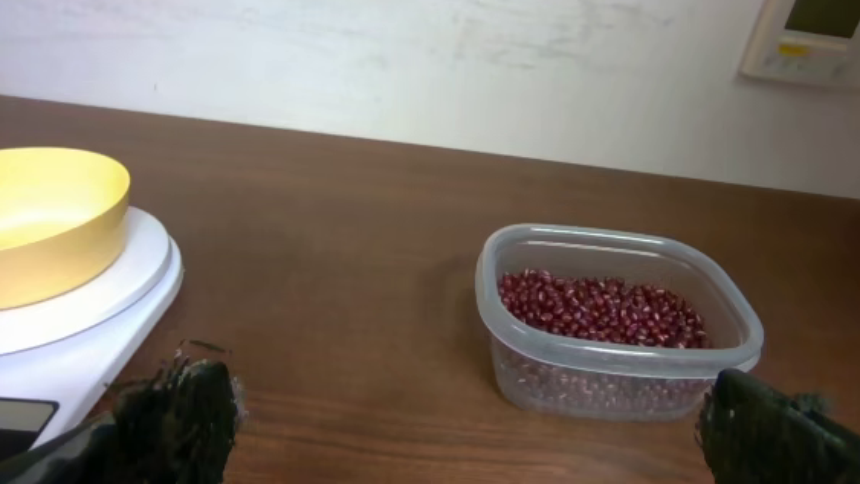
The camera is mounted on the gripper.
<question>Along the gripper's pointing direction, how far is the fingertip plane from the white scale seen at 67,339? Use a full sentence.</question>
<answer>Counting only the direction the gripper points, the white scale seen at 67,339 is ahead of the jaw tips by 13.9 cm.</answer>
<question>Moving forward 10 cm along where it's aimed, does the hand stay short of the pale-yellow bowl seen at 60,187? Write 1 for yes and 0 for no.</question>
<answer>1</answer>
<question>Looking down from my wrist, is the pale-yellow bowl off to my left? Write 1 for yes and 0 for no.</question>
<answer>1</answer>
<question>Give me the side offset to the white scale seen at 67,339, measured from the fingertips. Use a full sentence.</question>
<answer>The left/right displacement of the white scale seen at 67,339 relative to the tool tip is 22.2 cm left.</answer>
